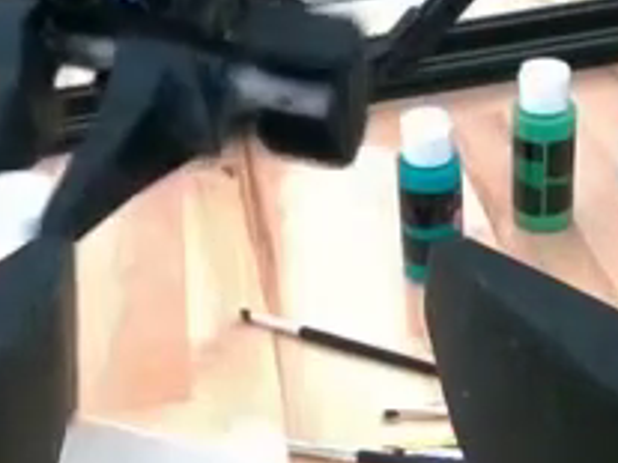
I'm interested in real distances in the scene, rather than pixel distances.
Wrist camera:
The direct distance between pixel (320, 359) and pixel (225, 216) works out to 147 mm.
When pixel (320, 359) and pixel (189, 204) are compared by camera distance, the farther is pixel (189, 204).
Comparing pixel (129, 294) and pixel (449, 318), the more distant object is pixel (129, 294).
In this image, the depth of pixel (216, 10) is roughly 329 mm.
The camera sees pixel (225, 216) at a depth of 632 mm.
In this image, the depth of pixel (258, 159) is roughly 682 mm.
